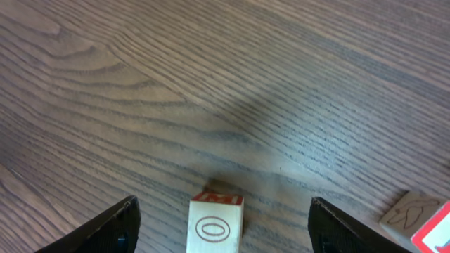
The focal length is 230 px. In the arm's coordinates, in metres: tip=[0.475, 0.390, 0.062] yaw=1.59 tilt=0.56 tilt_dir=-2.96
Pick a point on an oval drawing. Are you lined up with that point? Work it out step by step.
Oval drawing: at (211, 227)
Spot straight below the gripper: (232, 187)
Gap right in the picture ≈ -0.009 m
Gap up in the picture ≈ -0.018 m
Picture right, in the arm's axes = (cos(yaw), sin(yaw)) = (cos(1.59), sin(1.59)) = (-0.019, 1.000)
Picture up, in the arm's axes = (-sin(yaw), cos(yaw)) = (-1.000, -0.019)
Move = gap right × picture right + gap up × picture up = -0.009 × (-0.019, 1.000) + (-0.018) × (-1.000, -0.019) = (0.018, -0.009) m
New position = tip + move = (0.475, 0.390) + (0.018, -0.009) = (0.493, 0.381) m
Distance to move = √(0.018² + (-0.009)²) = 0.02012 m
Lined up (within 0.02 m)? 0.02012 ≥ 0.02, so no
